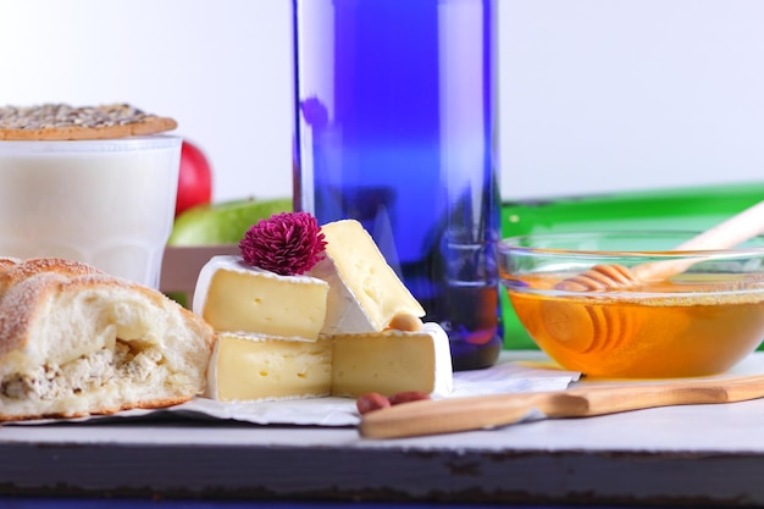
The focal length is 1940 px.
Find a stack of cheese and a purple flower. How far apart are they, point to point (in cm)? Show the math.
Stack of cheese: pixel (320, 327), depth ≈ 64.7 cm
Purple flower: pixel (284, 243), depth ≈ 64.4 cm
Gap in the image plane ≈ 3.0 cm
Depth gap = 64.7 - 64.4 = 0.3 cm
Straight-line distance = √(gap in the image plane² + depth gap²) = √(3.0² + 0.3²) = 3.0 cm
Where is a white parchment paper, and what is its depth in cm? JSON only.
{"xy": [345, 408], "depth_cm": 63.0}
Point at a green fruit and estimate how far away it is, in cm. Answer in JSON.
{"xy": [223, 221], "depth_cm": 91.8}
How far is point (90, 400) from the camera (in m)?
0.620
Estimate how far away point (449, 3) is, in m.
0.694
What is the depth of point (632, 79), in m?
1.221
